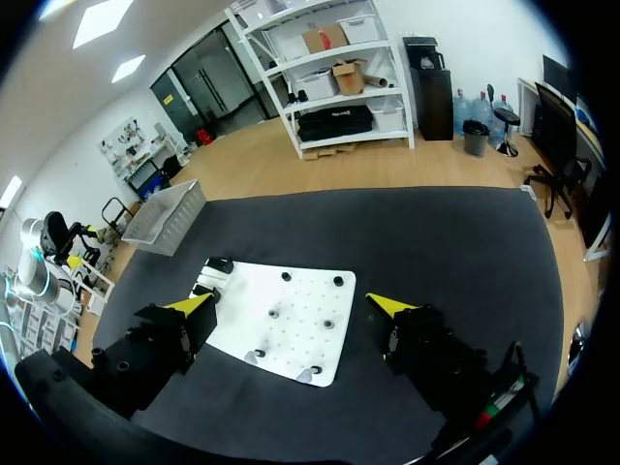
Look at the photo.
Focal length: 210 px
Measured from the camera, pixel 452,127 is 1.34 meters away.
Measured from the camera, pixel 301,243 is 0.35 meters away.
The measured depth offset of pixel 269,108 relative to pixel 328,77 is 2.23 meters.
